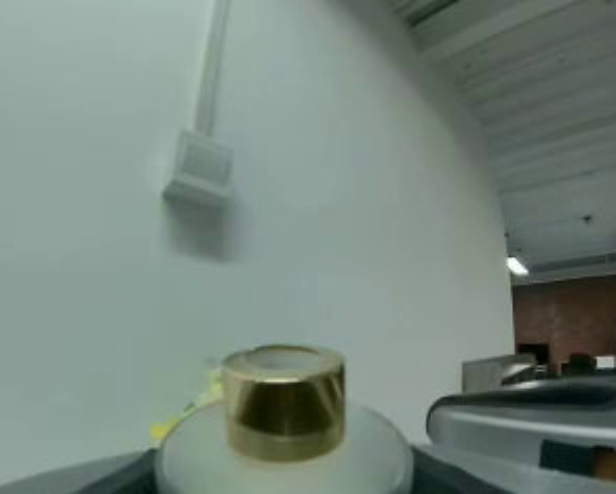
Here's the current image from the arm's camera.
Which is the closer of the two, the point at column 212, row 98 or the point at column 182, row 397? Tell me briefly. The closer one is the point at column 182, row 397.
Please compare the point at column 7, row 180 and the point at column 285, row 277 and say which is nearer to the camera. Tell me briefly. the point at column 7, row 180
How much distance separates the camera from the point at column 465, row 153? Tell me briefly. 1.496 meters from the camera.
